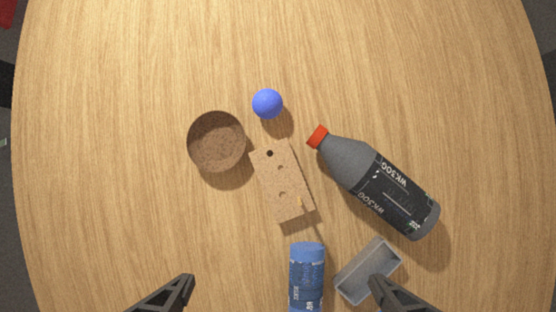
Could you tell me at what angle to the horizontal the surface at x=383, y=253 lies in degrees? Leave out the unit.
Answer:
1
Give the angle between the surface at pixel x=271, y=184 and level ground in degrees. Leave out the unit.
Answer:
0
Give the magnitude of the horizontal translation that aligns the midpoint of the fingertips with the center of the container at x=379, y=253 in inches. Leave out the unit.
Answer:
5
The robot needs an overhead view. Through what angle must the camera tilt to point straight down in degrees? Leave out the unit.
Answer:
4
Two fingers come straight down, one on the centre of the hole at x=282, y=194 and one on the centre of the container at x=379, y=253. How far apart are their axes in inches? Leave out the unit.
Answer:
6
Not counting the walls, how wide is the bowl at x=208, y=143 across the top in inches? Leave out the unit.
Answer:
3
